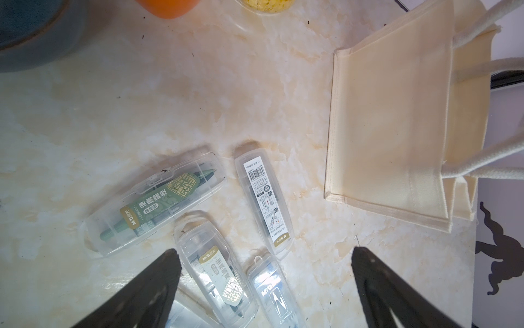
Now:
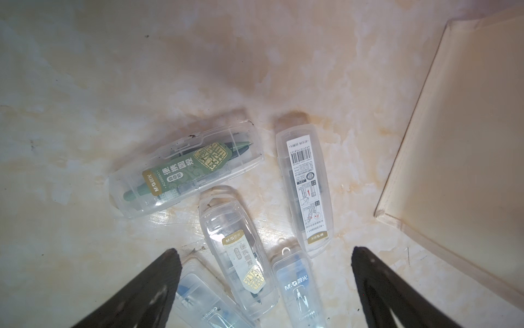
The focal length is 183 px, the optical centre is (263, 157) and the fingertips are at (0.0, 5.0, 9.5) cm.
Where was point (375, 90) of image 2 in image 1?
[303, 117]
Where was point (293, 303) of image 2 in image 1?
[272, 307]
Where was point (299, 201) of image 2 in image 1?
[261, 211]
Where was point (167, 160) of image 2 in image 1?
[143, 195]
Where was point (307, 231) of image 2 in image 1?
[272, 236]
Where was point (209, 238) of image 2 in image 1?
[187, 261]
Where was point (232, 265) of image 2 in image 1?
[211, 282]
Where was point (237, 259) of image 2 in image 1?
[215, 274]
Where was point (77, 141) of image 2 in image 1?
[50, 193]
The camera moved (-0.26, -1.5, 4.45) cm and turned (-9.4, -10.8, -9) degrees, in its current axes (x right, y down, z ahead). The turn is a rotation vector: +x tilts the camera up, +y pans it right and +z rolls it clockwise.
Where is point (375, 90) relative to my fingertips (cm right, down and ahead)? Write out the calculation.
Same point in image 1: (303, 117)
Lens distortion: small
Corrected for the turn = (303, 117) rotated by (9.4, 10.8, 9) degrees = (353, 91)
Shift in x = 353 - 375 = -22 px
Pixels from centre = 353 - 263 = 90 px
Depth = (focal length * move right - pixels from centre * move ahead) / shift = (183 * (-0.26) - 90 * 4.45) / (-22) = (-47.58 - 400.5) / (-22) = -448.08 / (-22) = 20.4 cm
Right of the camera ~ 12.5 cm
Down from the camera ~ -7.0 cm
Offset = (right, down, depth) - fingertips = (12.5, -7.0, 20.4) - (0.0, 5.0, 9.5) = (12.5, -12.0, 10.9) cm
Would the fingertips close on that exact spot? no
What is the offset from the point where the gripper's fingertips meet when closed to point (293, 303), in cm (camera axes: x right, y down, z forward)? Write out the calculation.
Same point in image 1: (272, 307)
Lens distortion: small
Corrected for the turn = (272, 307) rotated by (9.4, 10.8, 9) degrees = (285, 266)
Shift in y = 266 - 303 = -37 px
Pixels from centre = 266 - 157 = 109 px
Depth = (focal length * move down - pixels from centre * move ahead) / shift = (183 * (-1.5) - 109 * 4.45) / (-37) = (-274.5 - 485.05) / (-37) = -759.55 / (-37) = 20.5 cm
Right of the camera ~ 3.3 cm
Down from the camera ~ 15.3 cm
Offset = (right, down, depth) - fingertips = (3.3, 15.3, 20.5) - (0.0, 5.0, 9.5) = (3.3, 10.3, 11.0) cm
Would the fingertips close on that exact spot? no
